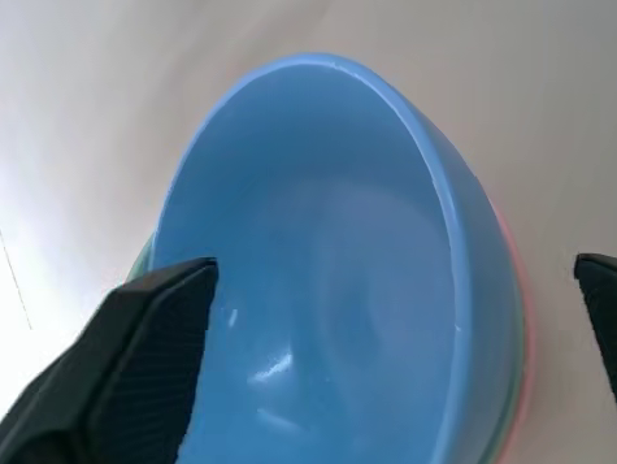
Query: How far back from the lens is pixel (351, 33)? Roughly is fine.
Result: 0.23 meters
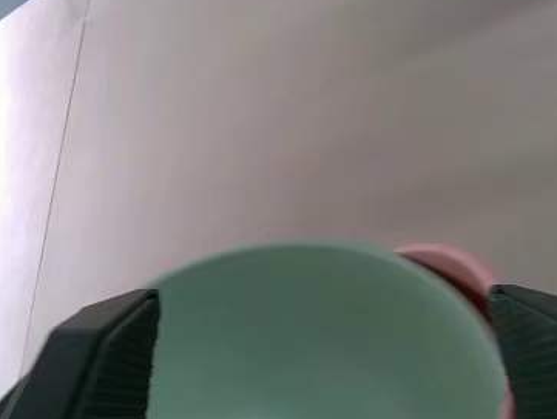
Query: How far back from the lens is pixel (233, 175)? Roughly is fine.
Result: 0.30 meters
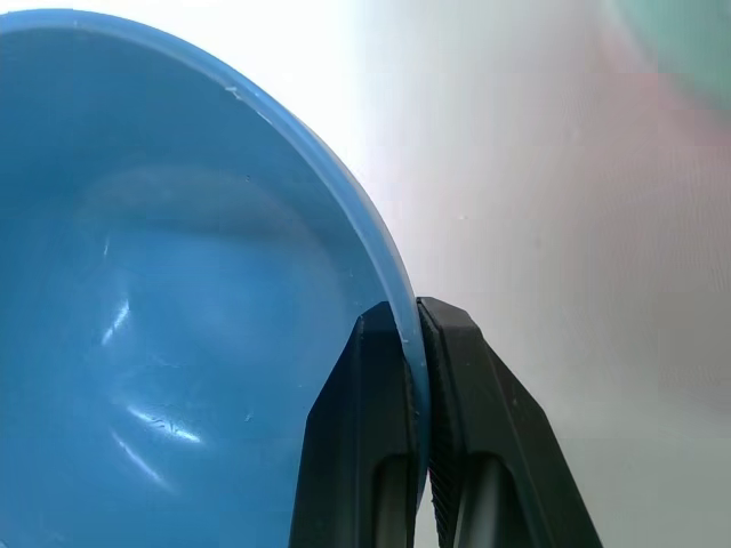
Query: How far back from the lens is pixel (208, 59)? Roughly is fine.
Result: 0.06 meters
